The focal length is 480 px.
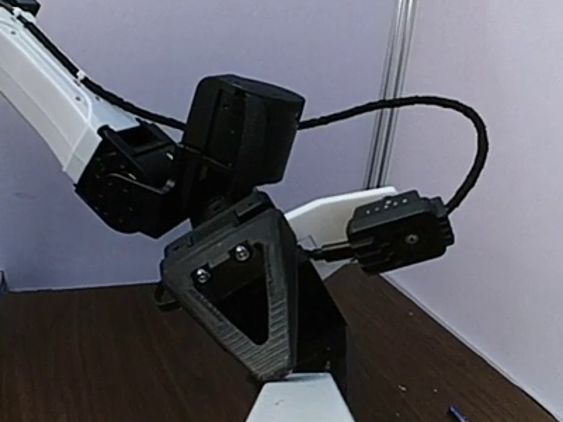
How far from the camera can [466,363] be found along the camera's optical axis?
67.1cm

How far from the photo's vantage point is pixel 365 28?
851mm

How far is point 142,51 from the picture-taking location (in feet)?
2.32

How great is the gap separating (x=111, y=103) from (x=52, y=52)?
7.1cm

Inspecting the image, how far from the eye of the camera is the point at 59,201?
732mm

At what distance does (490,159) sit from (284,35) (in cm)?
40.6

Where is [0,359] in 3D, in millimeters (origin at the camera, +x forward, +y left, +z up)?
(536, 373, -195)

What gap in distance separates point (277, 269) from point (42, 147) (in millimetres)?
632

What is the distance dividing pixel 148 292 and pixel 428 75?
2.065ft

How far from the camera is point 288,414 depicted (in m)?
0.12

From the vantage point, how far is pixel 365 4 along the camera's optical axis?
83.2 cm

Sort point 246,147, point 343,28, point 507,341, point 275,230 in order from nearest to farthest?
point 275,230
point 246,147
point 507,341
point 343,28

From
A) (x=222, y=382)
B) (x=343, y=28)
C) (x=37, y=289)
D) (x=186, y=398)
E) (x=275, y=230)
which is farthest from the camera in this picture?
(x=343, y=28)

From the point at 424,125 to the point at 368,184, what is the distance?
0.606 feet

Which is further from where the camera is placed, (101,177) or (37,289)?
(37,289)

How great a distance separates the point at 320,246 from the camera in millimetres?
267

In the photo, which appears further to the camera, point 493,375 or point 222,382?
point 493,375

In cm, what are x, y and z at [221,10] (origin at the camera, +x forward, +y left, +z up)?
(73.3, 10.0, 32.9)

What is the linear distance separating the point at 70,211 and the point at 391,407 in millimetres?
583

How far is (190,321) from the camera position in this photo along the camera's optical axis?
0.70 m

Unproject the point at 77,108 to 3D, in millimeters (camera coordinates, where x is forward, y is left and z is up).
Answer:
(323, 149, 75)

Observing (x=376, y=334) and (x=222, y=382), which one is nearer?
(x=222, y=382)

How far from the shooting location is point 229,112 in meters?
0.29
